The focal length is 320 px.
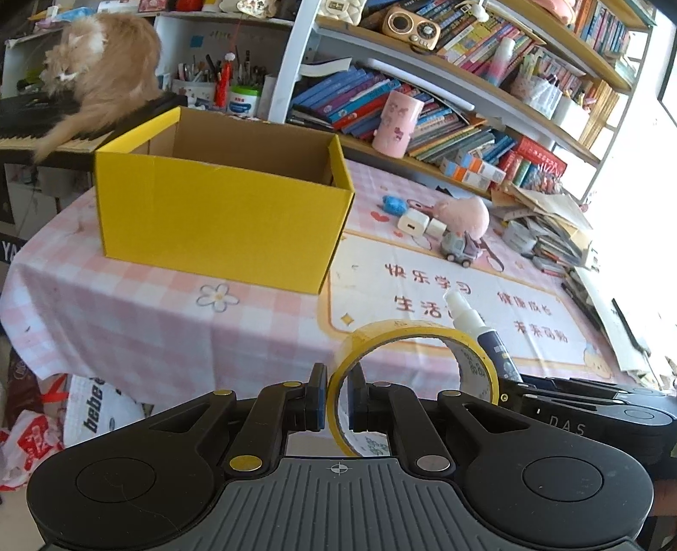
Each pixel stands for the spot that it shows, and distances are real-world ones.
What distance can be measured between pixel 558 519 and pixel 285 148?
1.520ft

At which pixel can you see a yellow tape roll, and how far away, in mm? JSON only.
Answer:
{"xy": [468, 348], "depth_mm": 132}

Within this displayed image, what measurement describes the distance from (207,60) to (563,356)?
1083 mm

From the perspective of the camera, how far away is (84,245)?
0.270m

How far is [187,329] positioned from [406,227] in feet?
1.220

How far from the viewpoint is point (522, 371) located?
0.331 m

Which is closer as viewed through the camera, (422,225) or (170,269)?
(170,269)

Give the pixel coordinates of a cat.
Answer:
[104,69]

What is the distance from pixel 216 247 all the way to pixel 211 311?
0.059 metres

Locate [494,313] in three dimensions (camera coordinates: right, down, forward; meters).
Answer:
(0.219, 0.052, 0.410)

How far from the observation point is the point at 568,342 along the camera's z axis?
1.382 feet

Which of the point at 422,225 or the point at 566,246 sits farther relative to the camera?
the point at 566,246

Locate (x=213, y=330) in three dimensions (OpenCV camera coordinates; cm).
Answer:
(-10.9, 4.7, 26.2)

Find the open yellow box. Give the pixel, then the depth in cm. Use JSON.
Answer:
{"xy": [220, 211], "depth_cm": 25.5}

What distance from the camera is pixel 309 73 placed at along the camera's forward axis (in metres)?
0.655

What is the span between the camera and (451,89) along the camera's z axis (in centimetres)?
76.5

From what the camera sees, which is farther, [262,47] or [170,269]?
[262,47]

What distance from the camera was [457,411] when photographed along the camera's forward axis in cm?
7.8

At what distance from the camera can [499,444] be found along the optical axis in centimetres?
5.9

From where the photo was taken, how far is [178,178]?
23.1cm
